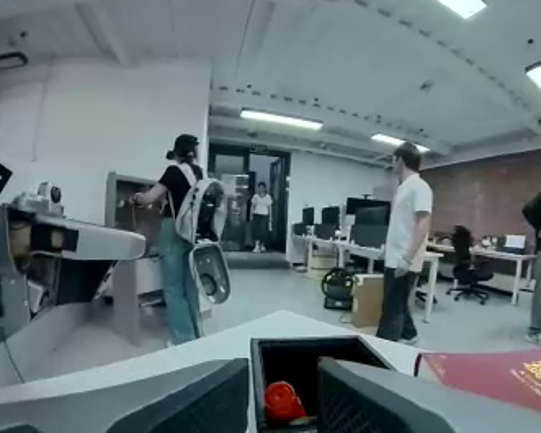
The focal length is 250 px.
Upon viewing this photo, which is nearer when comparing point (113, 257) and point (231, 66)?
point (113, 257)

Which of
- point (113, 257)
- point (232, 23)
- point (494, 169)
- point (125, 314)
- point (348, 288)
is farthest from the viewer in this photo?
point (494, 169)

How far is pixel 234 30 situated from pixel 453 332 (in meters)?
3.712

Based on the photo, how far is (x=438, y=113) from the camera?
10.805 ft

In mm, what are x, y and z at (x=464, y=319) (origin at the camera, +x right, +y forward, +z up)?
(2222, 2214, -1140)

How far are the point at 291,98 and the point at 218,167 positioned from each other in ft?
7.413

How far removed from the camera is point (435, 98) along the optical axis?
2.934m

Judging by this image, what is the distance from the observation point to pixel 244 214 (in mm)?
5274

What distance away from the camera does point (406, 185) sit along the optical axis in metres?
1.508

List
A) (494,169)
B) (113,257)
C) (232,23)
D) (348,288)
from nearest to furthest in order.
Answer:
(113,257)
(232,23)
(348,288)
(494,169)

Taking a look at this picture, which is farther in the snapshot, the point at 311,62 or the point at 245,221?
the point at 245,221

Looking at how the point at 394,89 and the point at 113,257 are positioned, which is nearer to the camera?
the point at 113,257

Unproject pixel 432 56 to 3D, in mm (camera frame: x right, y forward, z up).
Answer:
(1599, 2007, 1653)

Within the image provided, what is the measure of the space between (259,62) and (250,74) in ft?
0.882

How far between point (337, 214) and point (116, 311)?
299.9cm

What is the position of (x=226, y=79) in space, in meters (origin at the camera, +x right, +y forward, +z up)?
(-0.596, 3.120, 1.850)

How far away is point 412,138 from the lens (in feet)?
13.669

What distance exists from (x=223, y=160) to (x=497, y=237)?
5417 millimetres

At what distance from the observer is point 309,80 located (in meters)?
3.061

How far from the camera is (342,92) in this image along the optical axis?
127.32 inches

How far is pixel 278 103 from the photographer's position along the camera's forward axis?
11.972ft

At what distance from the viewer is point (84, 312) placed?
1958 mm

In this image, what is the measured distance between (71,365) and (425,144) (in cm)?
578.7
